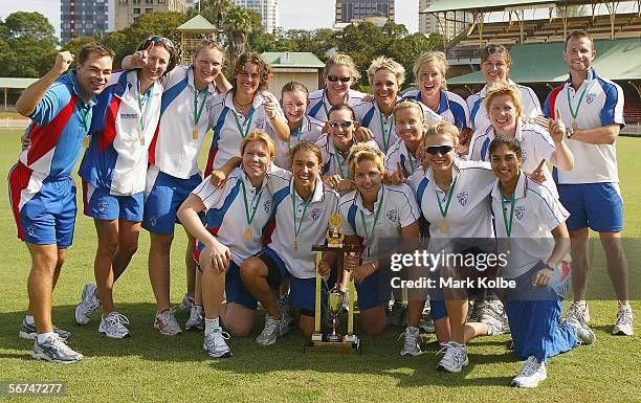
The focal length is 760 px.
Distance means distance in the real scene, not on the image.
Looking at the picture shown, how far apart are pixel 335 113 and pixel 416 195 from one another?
3.05 ft

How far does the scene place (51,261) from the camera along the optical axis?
4887mm

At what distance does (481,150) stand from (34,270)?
310 cm

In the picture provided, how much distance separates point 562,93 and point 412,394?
2853mm

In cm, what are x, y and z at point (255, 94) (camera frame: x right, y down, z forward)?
(-49, -80, 569)

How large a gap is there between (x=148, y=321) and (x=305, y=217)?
4.96 ft

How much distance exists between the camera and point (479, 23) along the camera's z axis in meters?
55.8

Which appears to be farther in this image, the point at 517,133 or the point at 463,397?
the point at 517,133

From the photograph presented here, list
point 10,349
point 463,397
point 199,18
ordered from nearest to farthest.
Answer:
point 463,397, point 10,349, point 199,18

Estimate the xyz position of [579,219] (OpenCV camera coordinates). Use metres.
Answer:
(1.96, 0.13, 5.73)

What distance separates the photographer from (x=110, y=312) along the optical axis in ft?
17.7

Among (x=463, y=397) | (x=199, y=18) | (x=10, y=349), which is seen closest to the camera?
(x=463, y=397)

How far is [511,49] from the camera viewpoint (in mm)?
53312

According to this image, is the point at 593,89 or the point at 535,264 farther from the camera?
the point at 593,89

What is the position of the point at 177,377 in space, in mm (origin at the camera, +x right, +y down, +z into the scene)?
(-843, 1038, 4473)

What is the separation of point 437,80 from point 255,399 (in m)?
2.89

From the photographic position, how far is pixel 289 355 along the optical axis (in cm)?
498

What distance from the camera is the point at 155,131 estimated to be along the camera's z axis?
5.52 meters

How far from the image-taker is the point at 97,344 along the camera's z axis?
16.8 ft

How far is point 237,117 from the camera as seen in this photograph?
5.67 metres

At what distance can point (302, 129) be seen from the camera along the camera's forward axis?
591 centimetres

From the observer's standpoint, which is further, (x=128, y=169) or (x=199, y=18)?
(x=199, y=18)

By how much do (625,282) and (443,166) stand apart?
6.60 feet
